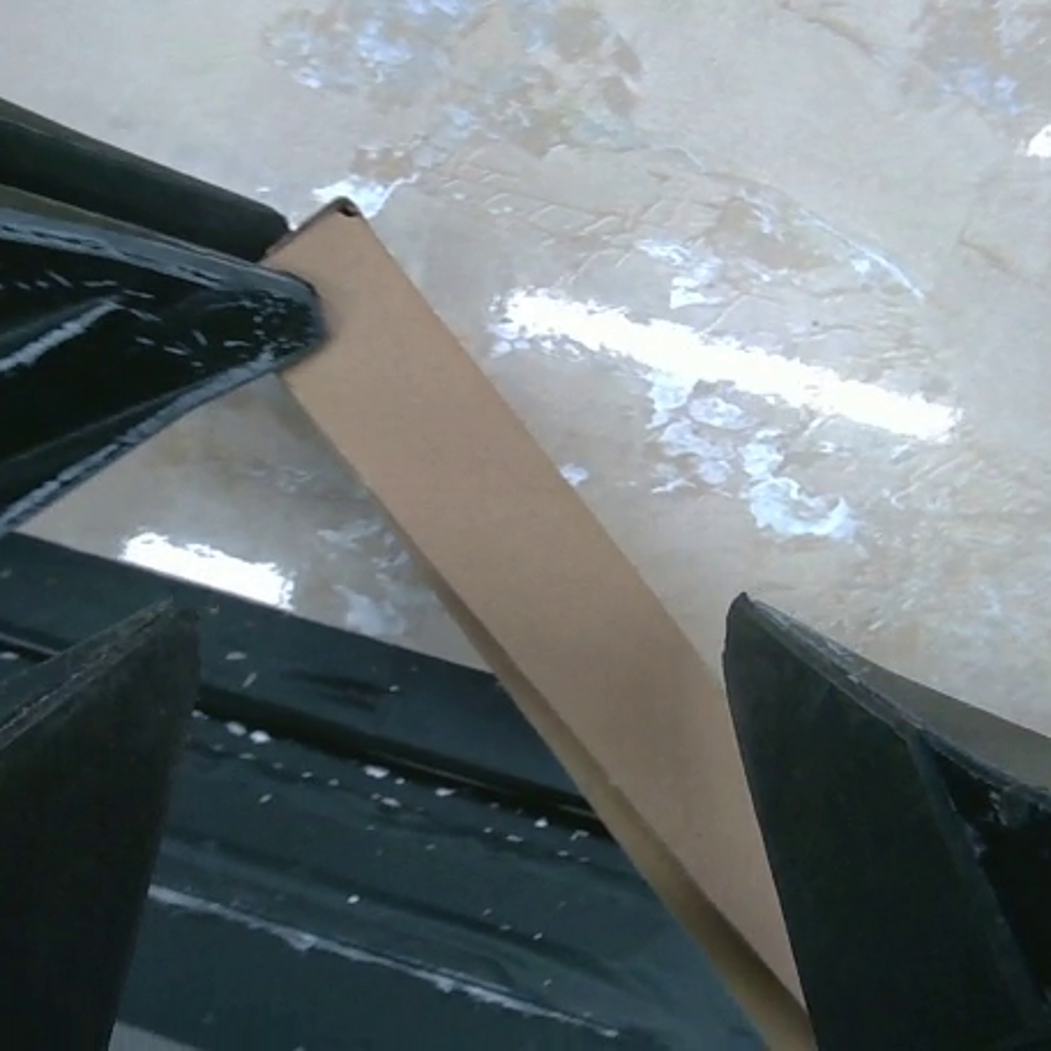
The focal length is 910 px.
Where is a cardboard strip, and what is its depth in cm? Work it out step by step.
Position in the image: (595, 660)
Opposite edges: (499, 674), (636, 574)
Span in the image = sqrt((636 - 499)^2 + (674 - 574)^2) = 170 px
Actual span: about 3.2 cm
Depth = focal length * actual span / span in the image = 910 * 3.2 / 170 = 17.1 cm
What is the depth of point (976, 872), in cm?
7.4
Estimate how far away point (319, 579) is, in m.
0.308
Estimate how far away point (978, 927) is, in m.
0.074
